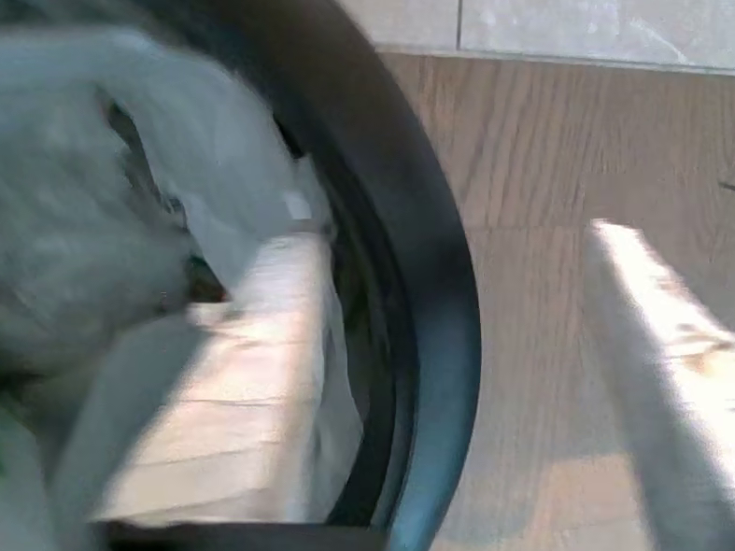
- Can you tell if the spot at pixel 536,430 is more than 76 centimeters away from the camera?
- No.
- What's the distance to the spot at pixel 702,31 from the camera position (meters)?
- About 0.498 meters.
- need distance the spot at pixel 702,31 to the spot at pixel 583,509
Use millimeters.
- About 470 millimeters.
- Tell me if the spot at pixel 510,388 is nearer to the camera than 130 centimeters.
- Yes.
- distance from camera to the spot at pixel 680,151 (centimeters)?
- About 52.7 centimeters.
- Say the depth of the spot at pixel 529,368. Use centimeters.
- About 54.7 centimeters.
